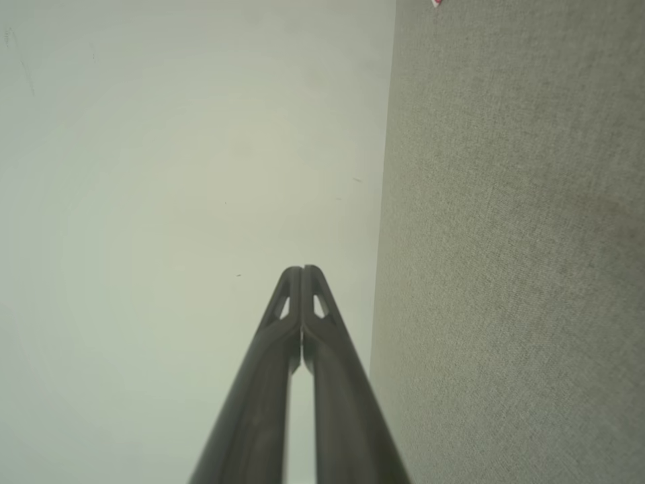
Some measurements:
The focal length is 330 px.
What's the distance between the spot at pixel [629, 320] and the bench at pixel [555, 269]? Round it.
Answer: 0.04m
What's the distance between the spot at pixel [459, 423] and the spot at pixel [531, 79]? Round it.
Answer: 0.23m
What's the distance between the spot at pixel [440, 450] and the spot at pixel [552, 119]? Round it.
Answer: 0.27m
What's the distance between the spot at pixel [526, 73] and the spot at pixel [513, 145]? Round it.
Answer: 0.04m
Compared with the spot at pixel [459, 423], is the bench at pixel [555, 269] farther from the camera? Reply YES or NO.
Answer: NO
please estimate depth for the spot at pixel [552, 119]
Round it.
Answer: 0.16m
